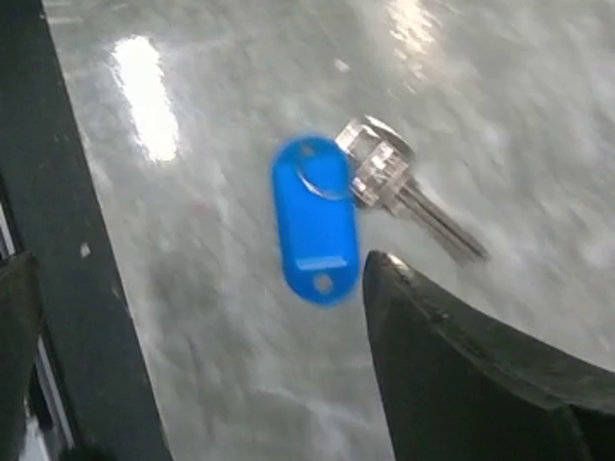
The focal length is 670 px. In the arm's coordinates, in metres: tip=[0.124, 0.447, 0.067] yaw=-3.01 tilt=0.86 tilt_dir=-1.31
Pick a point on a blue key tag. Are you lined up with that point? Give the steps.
Blue key tag: at (310, 169)
Going straight down, the gripper lands at: (232, 242)
Gap right in the image ≈ 0.023 m
Gap up in the image ≈ 0.022 m
Image right, in the arm's axes = (cos(yaw), sin(yaw)) = (cos(-3.01), sin(-3.01)) = (-0.991, -0.131)
Image up, in the arm's axes = (-sin(yaw), cos(yaw)) = (0.131, -0.991)
Move = gap right · image right + gap up · image up = 0.023 · (-0.991, -0.131) + 0.022 · (0.131, -0.991) = (-0.020, -0.025) m
Target = tip + move = (0.124, 0.447) + (-0.020, -0.025) = (0.104, 0.422) m
Distance to move = √((-0.020)² + (-0.025)²) = 0.032 m
Lined up (within 0.02 m)? 0.032 ≥ 0.02, so no
